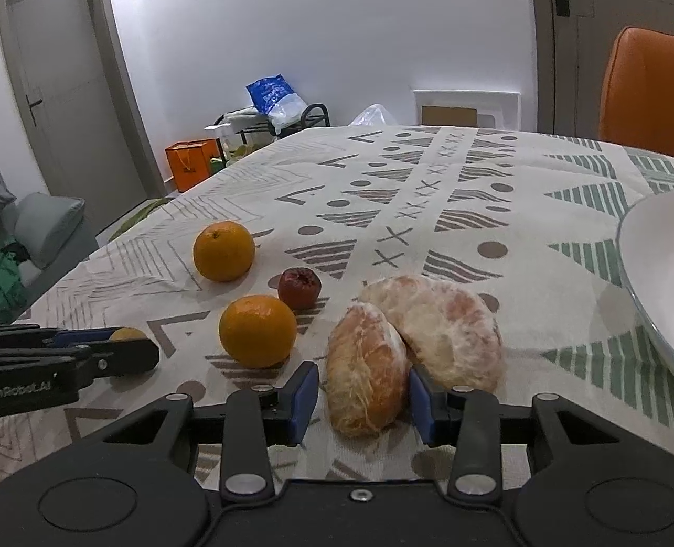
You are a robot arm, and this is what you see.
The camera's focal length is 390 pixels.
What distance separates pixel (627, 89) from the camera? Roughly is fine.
Looks like 43 centimetres.
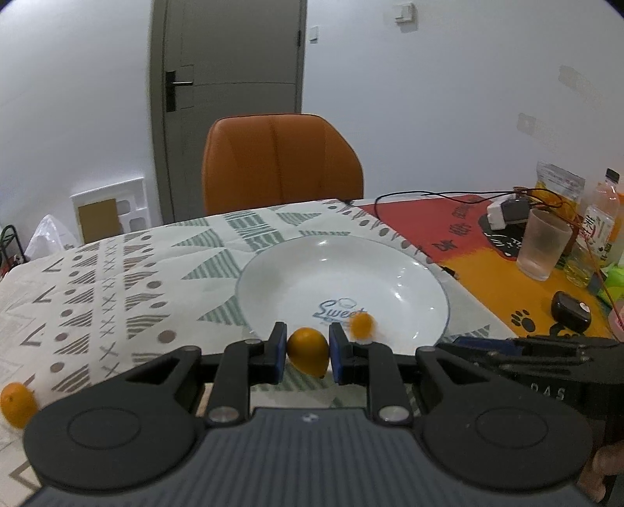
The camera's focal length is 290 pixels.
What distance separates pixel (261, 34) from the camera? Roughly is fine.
Looks like 126 centimetres.
